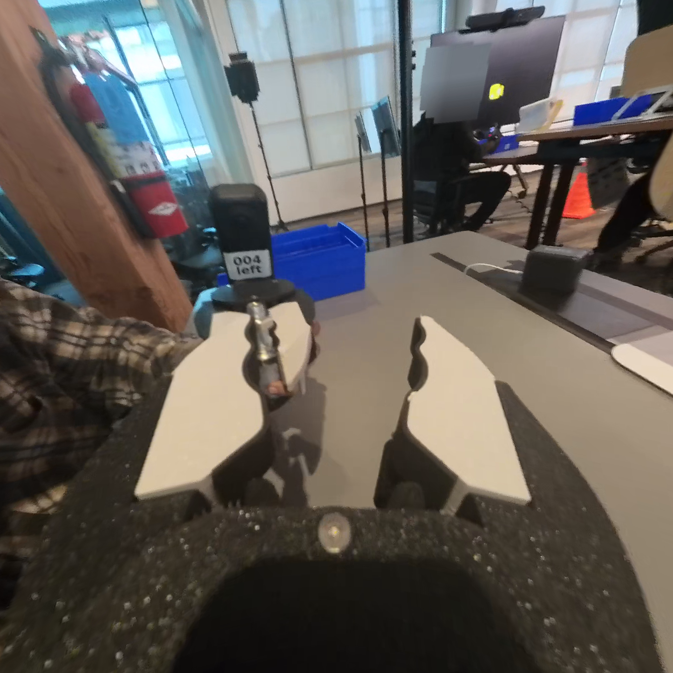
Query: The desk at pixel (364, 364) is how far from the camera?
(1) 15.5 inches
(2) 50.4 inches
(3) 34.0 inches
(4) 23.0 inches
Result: (1) 15.5 inches
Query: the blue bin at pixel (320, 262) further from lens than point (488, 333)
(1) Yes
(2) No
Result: (1) Yes
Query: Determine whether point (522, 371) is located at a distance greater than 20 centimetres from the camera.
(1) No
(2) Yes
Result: (2) Yes
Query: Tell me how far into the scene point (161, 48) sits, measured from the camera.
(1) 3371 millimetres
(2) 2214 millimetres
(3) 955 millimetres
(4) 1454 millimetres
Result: (1) 3371 millimetres
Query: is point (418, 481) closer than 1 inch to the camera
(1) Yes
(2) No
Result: (2) No
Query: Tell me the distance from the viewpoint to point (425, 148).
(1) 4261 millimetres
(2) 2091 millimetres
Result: (2) 2091 millimetres
